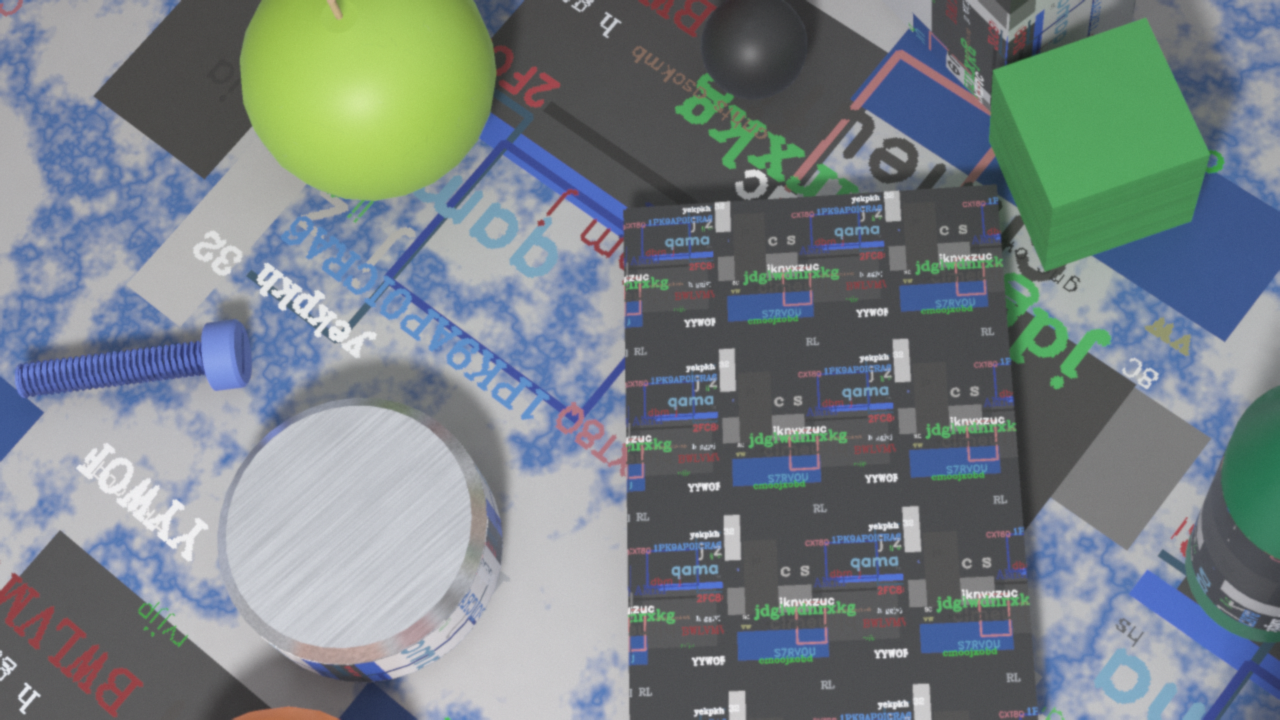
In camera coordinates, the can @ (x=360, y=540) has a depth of 0.662m.
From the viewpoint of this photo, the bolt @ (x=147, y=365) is 0.713m away.
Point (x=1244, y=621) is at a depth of 0.637m.
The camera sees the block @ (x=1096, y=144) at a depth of 0.661m.
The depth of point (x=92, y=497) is 0.716m.
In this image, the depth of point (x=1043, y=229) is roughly 0.680m.
